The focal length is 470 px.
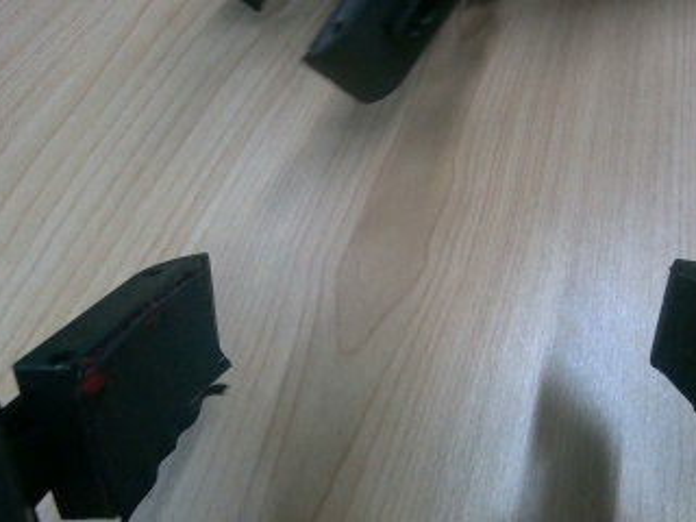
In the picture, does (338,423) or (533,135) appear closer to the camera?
(338,423)

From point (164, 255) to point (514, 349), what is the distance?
9.9 cm

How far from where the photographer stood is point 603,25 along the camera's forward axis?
0.175 meters

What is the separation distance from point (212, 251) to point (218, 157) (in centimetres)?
3.5

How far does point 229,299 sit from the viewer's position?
0.426ft

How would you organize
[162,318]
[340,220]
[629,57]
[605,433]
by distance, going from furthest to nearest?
[629,57] > [340,220] > [605,433] > [162,318]

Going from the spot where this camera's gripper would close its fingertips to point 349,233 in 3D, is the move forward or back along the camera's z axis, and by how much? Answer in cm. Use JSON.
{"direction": "forward", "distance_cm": 2.5}

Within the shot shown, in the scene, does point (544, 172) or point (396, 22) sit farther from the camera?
point (544, 172)

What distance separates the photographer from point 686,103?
0.499 ft

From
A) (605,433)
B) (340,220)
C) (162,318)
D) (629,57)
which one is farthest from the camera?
(629,57)

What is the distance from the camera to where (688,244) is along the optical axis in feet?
0.414

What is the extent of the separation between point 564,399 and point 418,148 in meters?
0.086

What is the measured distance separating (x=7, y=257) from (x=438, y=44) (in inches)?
6.16

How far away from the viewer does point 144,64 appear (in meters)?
0.181

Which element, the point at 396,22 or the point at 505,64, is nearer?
the point at 396,22

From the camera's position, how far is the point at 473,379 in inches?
4.46

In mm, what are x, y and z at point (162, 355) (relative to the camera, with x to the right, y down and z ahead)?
(-25, 13, 68)

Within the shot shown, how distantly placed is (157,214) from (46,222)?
33 millimetres

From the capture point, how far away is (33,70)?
0.183 meters

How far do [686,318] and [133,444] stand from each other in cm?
9.2

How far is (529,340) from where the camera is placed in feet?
0.383

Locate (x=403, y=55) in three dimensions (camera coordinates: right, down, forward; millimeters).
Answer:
(14, -52, 117)

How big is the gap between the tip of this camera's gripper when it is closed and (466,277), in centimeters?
2.0

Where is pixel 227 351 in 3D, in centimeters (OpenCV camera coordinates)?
(-3.0, 2.3, 12.3)

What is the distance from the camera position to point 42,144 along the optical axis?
0.164m

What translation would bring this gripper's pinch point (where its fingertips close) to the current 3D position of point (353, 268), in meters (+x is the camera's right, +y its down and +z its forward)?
(-0.018, -0.005, 0.019)

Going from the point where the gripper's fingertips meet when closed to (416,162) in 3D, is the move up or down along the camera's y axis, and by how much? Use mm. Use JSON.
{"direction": "up", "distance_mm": 39}
